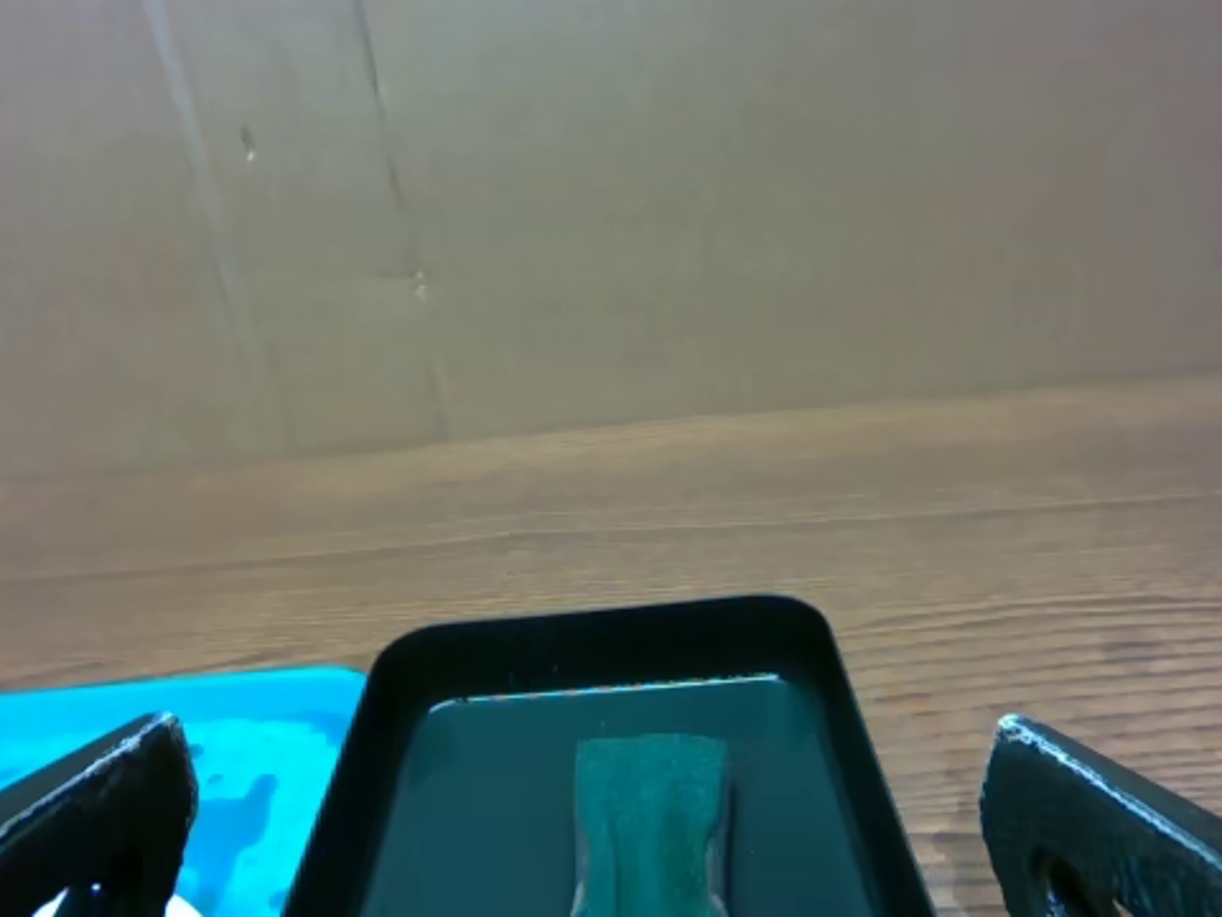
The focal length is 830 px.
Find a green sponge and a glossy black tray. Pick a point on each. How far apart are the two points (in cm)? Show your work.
Green sponge: pixel (650, 780), depth ≈ 28.4 cm
Glossy black tray: pixel (441, 841), depth ≈ 30.0 cm
Offset across the image ≈ 8.0 cm
Depth offset = 30.0 - 28.4 = 1.6 cm
Straight-line distance = sqrt(offset across the image^2 + depth offset^2) = sqrt(8.0^2 + 1.6^2) = 8.2 cm
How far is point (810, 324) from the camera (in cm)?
60.2
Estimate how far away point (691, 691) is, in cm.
35.8
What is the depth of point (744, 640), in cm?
35.4
